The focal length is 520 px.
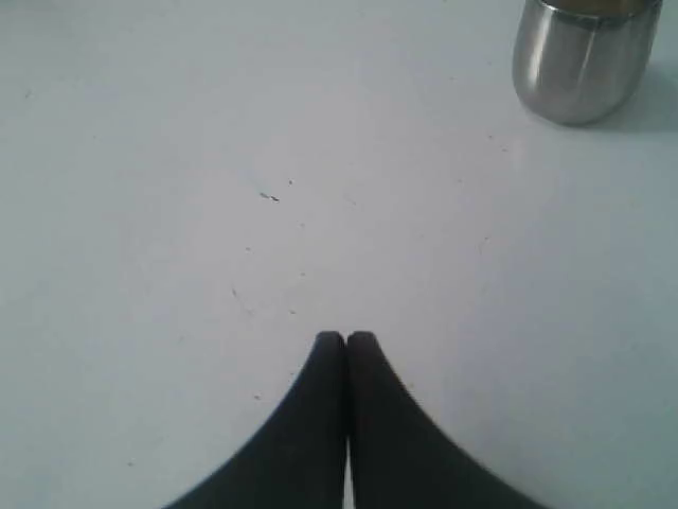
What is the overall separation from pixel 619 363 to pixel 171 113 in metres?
0.32

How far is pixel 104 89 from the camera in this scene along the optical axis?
1.382 feet

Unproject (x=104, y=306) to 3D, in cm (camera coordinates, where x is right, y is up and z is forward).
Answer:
(-12.1, -3.9, 27.2)

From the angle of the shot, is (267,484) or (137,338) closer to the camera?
(267,484)

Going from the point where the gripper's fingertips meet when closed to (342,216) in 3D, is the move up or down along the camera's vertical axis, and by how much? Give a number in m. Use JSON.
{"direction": "up", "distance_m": 0.040}

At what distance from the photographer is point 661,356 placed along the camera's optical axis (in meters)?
0.21

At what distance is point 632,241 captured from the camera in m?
0.25

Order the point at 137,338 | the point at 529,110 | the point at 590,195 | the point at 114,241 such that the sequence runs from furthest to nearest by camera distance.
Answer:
the point at 529,110
the point at 114,241
the point at 590,195
the point at 137,338

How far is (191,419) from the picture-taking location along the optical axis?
22.5cm

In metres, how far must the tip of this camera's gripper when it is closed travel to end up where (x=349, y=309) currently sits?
0.13

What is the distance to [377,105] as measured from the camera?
358mm

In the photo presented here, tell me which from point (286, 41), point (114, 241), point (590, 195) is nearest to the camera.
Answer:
point (590, 195)

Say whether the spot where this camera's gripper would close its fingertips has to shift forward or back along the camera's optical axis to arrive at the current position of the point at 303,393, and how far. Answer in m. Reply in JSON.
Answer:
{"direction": "back", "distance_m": 0.032}

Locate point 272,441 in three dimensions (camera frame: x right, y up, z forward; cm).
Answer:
(-0.9, -3.0, 7.4)

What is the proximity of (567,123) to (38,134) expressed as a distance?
0.37 metres

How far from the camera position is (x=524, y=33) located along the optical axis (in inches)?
11.85

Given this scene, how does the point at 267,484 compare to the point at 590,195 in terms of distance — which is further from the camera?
the point at 590,195

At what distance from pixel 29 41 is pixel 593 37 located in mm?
489

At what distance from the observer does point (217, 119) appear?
37.2cm

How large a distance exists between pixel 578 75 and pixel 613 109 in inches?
1.57

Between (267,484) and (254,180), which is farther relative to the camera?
(254,180)

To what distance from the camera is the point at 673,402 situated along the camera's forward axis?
0.20 m

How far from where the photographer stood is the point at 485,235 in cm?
26.9

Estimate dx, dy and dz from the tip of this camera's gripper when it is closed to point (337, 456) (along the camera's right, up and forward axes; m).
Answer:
(-0.002, 0.000, -0.044)

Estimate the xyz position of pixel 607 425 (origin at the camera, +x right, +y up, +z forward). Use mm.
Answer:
(102, -74, 199)

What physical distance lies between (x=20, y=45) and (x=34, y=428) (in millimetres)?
409

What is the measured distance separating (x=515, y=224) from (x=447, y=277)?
0.05m
